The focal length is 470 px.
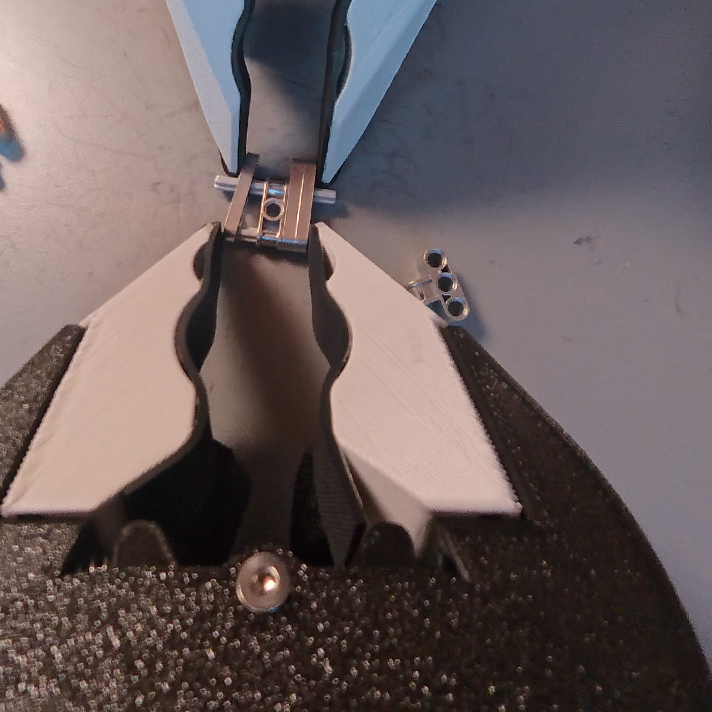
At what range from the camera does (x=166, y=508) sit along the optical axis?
0.229 feet

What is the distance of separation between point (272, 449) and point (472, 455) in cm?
8.1

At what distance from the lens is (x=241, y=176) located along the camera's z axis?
141 millimetres

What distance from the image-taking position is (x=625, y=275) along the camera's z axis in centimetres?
16.9

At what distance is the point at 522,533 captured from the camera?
0.070m

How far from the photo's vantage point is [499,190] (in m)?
0.164

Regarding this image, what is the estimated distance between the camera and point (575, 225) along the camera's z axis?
0.550 feet

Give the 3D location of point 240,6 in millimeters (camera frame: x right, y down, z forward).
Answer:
(-29, -90, 105)

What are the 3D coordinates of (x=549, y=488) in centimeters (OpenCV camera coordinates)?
(2.5, 1.7, 7.6)

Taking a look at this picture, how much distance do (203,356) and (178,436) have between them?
0.037 m

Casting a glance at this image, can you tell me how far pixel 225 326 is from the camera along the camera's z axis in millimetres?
144

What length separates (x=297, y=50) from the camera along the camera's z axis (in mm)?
153

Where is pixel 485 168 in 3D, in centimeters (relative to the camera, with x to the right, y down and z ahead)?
(4.2, -6.5, 16.3)

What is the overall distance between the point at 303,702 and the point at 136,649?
0.66 inches

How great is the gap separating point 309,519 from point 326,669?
0.318 feet

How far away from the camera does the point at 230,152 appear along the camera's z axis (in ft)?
0.444
